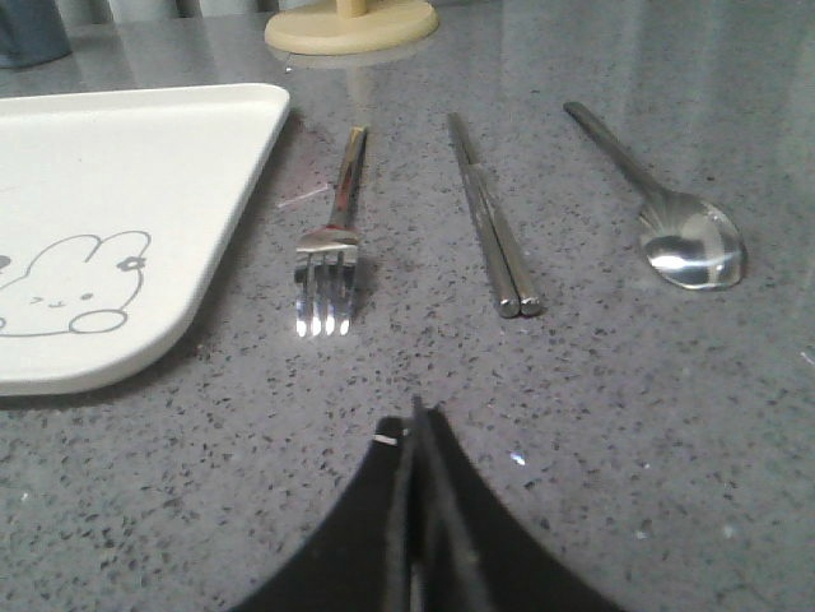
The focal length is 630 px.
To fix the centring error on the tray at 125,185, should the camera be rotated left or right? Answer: left
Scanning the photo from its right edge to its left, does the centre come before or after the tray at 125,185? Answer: before
